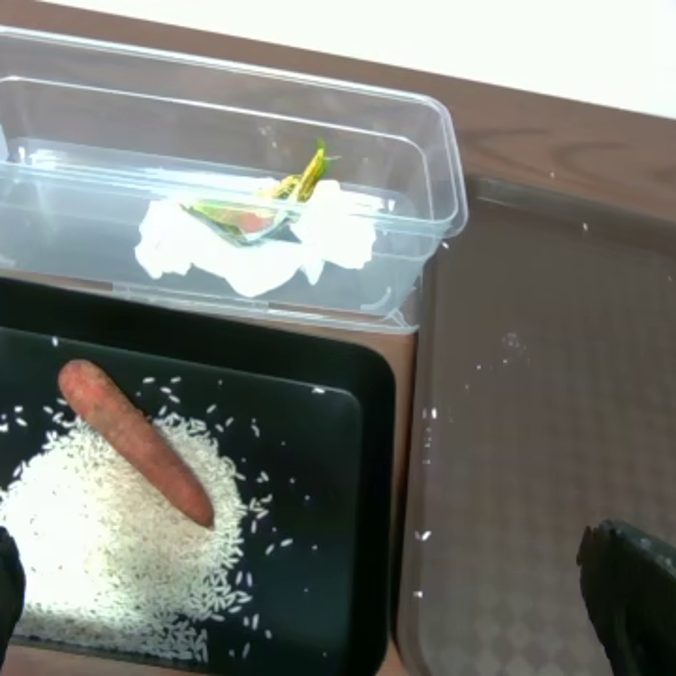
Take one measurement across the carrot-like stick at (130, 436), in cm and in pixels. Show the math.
True span ≈ 12.3 cm
Endpoints: (64, 365), (213, 524)
Span in pixels = √((213 - 64)² + (524 - 365)²) = 218 px
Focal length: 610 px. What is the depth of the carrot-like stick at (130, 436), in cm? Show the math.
Distance from the camera = focal length × true span / span in pixels = 610 × 12.3 / 218 = 34.4 cm
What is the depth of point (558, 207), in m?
0.530
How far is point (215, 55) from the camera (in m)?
0.596
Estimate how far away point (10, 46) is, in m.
0.394
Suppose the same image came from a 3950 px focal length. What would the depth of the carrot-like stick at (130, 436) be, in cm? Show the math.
Distance from the camera = focal length × true span / span in pixels = 3950 × 12.3 / 218 = 222.9 cm
